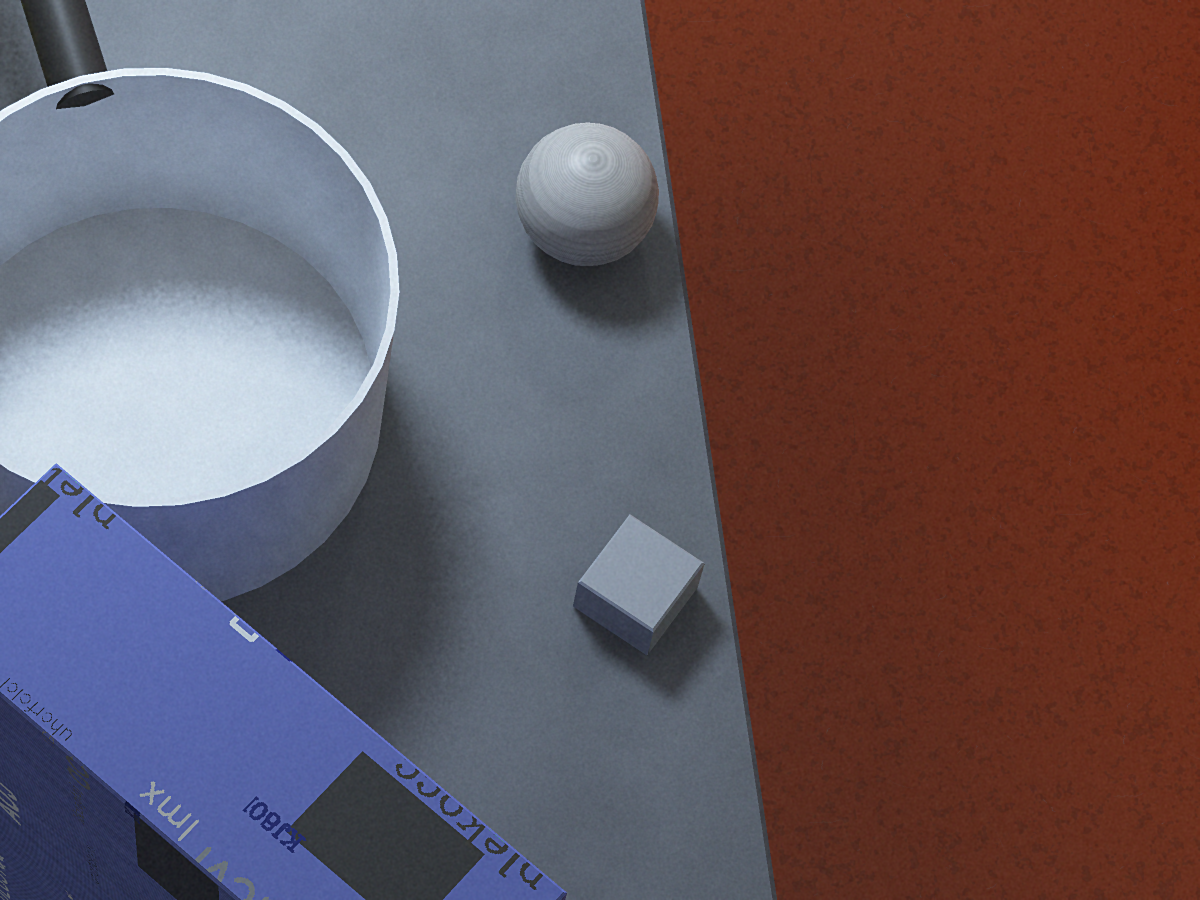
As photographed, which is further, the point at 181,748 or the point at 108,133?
the point at 108,133

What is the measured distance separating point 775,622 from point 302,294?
0.913 m

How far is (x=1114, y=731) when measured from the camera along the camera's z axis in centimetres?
219.4

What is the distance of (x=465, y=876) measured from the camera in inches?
37.35

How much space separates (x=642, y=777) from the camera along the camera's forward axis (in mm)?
1268

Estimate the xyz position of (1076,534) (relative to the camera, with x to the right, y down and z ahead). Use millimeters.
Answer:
(298, 53, 2249)

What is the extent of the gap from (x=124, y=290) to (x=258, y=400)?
67 millimetres

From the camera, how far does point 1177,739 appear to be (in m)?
2.196

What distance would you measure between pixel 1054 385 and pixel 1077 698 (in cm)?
21.4

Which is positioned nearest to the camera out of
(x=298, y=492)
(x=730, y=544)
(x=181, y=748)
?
(x=181, y=748)

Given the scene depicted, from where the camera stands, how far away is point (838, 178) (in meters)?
2.345

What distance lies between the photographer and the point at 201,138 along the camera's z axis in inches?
51.14

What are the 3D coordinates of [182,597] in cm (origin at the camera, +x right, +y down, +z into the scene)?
(-11.3, 4.0, 97.5)

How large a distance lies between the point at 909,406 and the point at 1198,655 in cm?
23.9

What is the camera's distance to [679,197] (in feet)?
7.637

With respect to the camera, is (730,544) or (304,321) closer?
(304,321)

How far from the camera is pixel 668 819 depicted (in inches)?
49.70

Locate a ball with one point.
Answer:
(587, 194)
